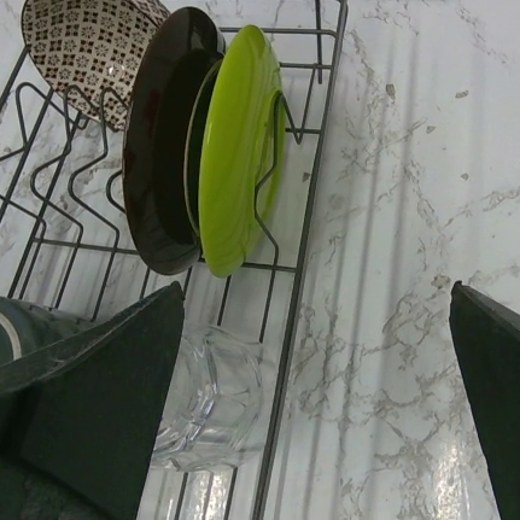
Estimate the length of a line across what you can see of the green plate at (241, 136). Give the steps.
True span ≈ 13.8 cm
Edge pixels: (225, 275), (260, 29)
Span in the image = √((260 − 225)² + (275 − 29)²) = 248 px
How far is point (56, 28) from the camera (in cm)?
31.7
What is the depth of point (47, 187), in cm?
39.5
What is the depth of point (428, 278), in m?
0.33
